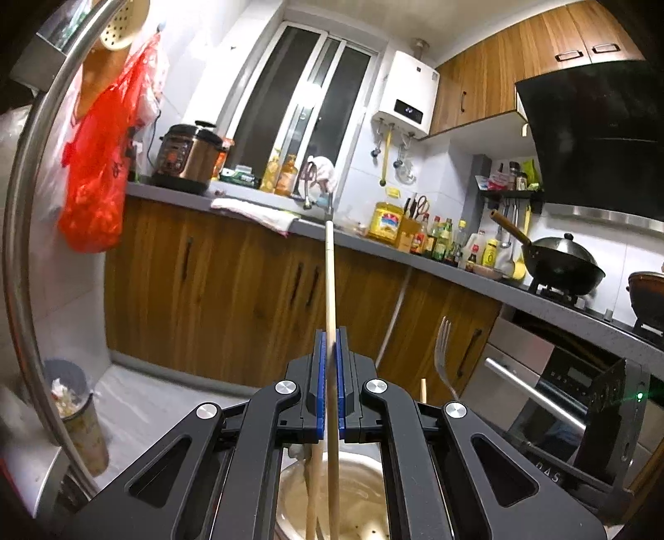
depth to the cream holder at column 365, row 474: 128 mm
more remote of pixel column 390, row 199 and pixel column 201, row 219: pixel column 390, row 199
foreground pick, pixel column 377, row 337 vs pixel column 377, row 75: pixel column 377, row 337
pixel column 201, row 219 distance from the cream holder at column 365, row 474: 860 mm
